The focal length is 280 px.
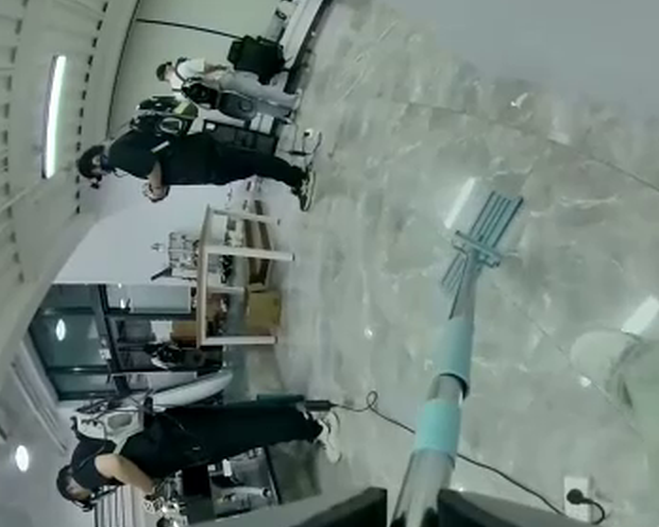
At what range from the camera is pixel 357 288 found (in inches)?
55.40

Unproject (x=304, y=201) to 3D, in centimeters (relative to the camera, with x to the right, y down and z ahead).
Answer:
(-20.5, -51.0, 247.3)

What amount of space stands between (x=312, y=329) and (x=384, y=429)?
3.288ft

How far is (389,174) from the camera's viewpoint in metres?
1.292

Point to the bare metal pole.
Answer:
(420, 510)

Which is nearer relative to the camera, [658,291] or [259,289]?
[658,291]

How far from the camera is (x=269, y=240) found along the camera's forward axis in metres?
3.642

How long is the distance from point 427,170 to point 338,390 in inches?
45.72

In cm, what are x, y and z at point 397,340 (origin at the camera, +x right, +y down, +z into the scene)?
(25.2, 28.9, 103.7)

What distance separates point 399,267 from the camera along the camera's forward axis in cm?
110.5

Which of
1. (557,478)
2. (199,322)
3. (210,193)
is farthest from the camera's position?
(210,193)

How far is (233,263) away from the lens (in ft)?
15.130

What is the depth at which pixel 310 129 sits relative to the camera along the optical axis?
9.197 ft

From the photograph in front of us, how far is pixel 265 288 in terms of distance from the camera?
3005 mm

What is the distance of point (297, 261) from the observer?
8.030 ft

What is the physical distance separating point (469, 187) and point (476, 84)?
400 millimetres

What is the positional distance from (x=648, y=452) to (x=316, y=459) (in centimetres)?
189.5

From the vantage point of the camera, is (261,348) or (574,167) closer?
(574,167)
